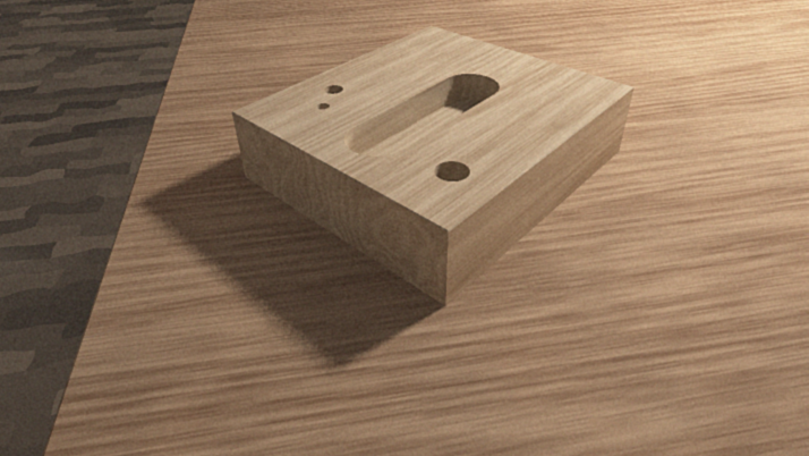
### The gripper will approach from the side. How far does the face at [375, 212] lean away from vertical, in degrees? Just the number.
0

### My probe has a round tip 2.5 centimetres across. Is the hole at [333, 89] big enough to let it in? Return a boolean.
False

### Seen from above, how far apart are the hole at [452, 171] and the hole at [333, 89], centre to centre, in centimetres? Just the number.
11.1

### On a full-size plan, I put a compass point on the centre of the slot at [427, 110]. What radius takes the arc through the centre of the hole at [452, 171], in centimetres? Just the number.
6.2

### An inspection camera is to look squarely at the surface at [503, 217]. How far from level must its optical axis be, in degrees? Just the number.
0

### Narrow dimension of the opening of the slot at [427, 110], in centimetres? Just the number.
3.5

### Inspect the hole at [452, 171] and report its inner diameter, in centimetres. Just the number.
1.7

